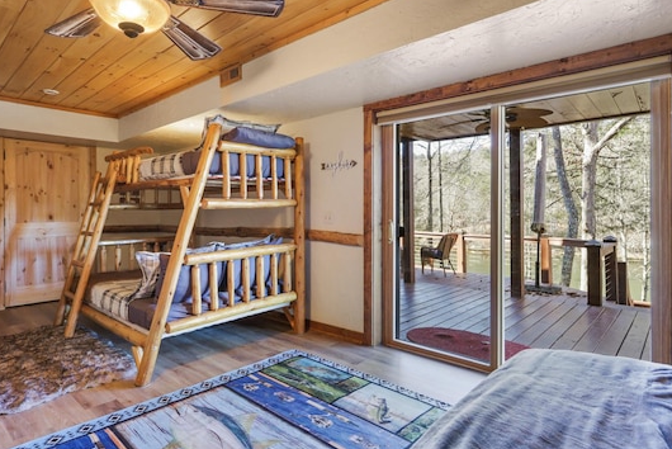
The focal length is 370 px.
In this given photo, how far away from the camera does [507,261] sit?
113 inches

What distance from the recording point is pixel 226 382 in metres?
2.49

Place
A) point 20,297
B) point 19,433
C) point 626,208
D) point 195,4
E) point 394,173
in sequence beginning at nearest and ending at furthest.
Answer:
1. point 195,4
2. point 19,433
3. point 626,208
4. point 394,173
5. point 20,297

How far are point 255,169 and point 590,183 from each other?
253 centimetres

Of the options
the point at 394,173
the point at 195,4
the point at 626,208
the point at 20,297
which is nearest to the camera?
the point at 195,4

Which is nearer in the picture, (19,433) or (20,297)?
(19,433)

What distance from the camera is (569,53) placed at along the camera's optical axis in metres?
2.25

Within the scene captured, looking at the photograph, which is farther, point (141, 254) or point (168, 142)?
point (168, 142)

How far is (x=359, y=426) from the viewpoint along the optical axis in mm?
2027

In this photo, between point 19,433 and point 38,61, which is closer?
point 19,433

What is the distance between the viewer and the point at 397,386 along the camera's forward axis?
2518mm

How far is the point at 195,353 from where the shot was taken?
304 centimetres

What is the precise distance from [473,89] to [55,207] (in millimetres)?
5111

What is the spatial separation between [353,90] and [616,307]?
9.04 ft

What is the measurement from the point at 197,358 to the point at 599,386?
2.64 meters

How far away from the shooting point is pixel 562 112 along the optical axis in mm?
2918

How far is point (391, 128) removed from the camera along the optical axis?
323 centimetres

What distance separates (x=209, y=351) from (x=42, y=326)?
196 centimetres

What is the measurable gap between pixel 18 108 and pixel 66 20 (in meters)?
3.16

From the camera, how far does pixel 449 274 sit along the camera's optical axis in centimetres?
429

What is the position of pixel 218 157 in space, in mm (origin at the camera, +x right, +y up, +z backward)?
(-910, 514, -2810)

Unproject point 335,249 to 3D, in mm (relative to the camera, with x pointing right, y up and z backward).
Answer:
(-18, -232, -3562)

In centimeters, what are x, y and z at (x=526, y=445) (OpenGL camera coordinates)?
(42, -49, -88)
